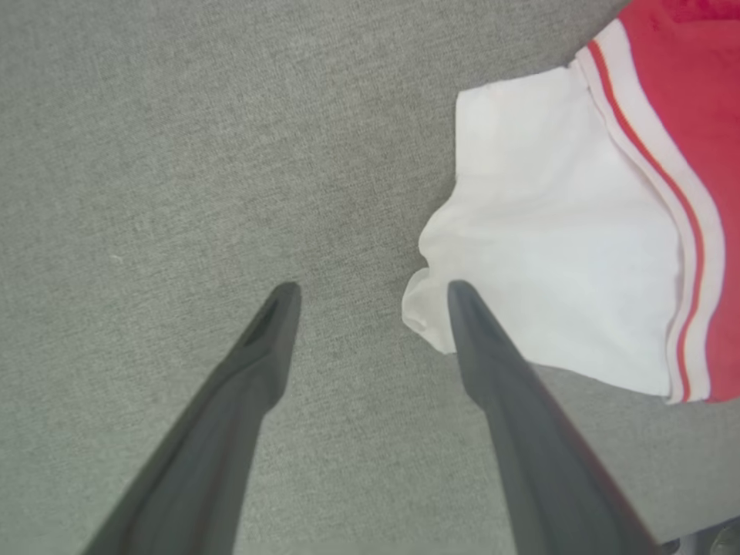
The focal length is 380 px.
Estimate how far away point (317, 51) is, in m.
0.161
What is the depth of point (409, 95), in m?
0.160
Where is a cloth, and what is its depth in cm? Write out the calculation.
Pixel: (549, 230)
Endpoints: (450, 196), (677, 242)
Apparent span = sqrt((677 - 450)^2 + (242 - 196)^2) = 232 px
True span: about 9.9 cm
Distance = focal length * true span / apparent span = 380 * 9.9 / 232 = 16.2 cm
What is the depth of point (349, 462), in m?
0.176
